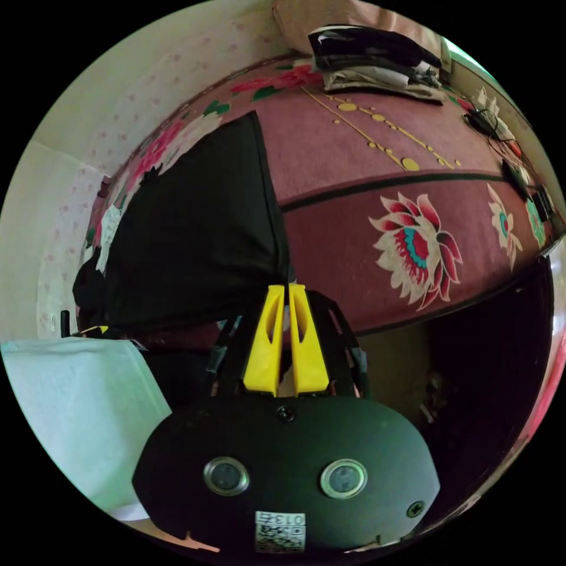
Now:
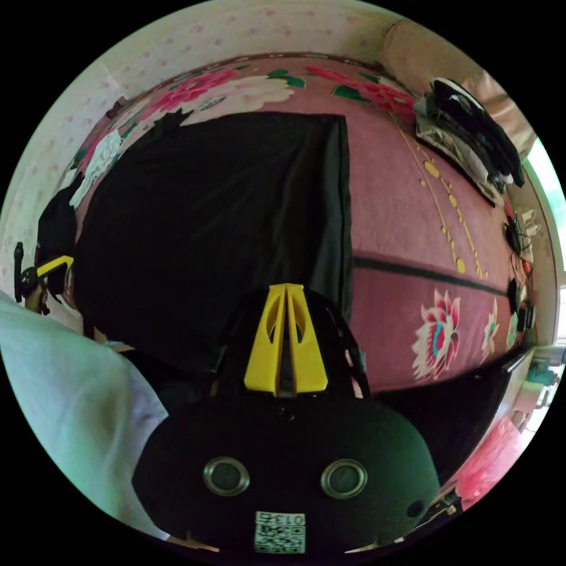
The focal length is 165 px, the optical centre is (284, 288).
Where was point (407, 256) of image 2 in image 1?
[331, 183]
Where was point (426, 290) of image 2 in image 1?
[369, 202]
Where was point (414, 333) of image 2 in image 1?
[374, 248]
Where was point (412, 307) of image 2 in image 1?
[356, 223]
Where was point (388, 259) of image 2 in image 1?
[310, 195]
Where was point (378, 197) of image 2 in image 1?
[290, 156]
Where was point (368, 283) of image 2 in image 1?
[295, 222]
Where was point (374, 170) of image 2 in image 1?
[284, 138]
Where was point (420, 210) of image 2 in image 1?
[337, 142]
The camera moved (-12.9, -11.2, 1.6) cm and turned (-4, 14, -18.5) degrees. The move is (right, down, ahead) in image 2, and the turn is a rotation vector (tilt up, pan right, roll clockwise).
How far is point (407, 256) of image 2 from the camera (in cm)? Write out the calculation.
In image 1: (331, 183)
Lens distortion: too large to triangulate
Depth ≈ 22.5 cm
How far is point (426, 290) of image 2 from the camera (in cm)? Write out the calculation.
In image 1: (369, 202)
Lens distortion: too large to triangulate
Depth ≈ 22.0 cm
